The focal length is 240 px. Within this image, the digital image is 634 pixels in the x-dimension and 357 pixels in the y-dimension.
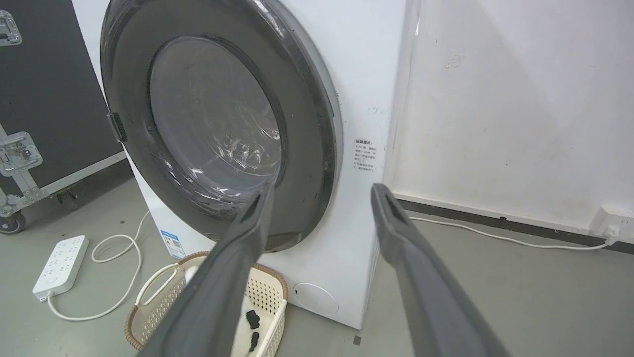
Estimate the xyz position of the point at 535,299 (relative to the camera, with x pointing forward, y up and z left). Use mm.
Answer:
(625, -337, -590)

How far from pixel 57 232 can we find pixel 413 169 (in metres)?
1.383

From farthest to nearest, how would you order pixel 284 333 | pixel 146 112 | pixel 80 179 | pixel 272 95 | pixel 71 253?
pixel 80 179, pixel 71 253, pixel 284 333, pixel 146 112, pixel 272 95

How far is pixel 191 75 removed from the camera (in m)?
0.424

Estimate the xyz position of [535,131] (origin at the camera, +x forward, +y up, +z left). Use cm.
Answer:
(68.6, 12.6, -63.6)

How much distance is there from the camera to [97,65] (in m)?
0.474

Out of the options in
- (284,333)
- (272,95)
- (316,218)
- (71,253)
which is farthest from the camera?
(71,253)

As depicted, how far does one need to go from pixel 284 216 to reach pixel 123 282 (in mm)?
657

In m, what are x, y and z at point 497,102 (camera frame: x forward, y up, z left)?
(0.689, 0.206, -0.522)

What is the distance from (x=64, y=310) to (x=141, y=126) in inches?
23.64

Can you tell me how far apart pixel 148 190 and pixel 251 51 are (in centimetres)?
50.6

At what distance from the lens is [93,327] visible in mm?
584

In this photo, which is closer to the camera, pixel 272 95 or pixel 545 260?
pixel 272 95

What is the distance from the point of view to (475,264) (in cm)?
73.5

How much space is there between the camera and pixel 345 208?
396 mm

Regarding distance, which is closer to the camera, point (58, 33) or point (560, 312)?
point (560, 312)

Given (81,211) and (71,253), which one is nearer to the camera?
(71,253)

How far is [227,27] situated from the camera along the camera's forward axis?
29.3 cm

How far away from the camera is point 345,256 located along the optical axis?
17.74 inches

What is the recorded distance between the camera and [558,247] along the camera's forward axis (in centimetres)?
76.4

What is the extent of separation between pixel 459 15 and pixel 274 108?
628 millimetres

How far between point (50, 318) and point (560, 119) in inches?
59.11

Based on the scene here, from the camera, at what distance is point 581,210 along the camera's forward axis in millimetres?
733
